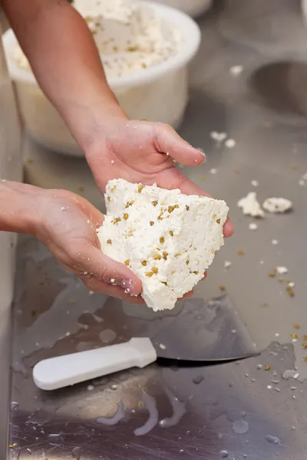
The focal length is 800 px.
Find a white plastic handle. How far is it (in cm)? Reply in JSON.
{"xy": [93, 363], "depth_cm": 82.0}
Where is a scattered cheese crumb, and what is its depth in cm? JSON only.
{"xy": [277, 205], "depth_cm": 100.6}
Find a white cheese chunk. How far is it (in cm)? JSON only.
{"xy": [162, 238], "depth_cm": 76.4}
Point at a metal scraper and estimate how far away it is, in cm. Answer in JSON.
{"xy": [170, 343], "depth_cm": 85.3}
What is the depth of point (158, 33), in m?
1.14
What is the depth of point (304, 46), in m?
1.31
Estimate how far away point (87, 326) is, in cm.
89.1
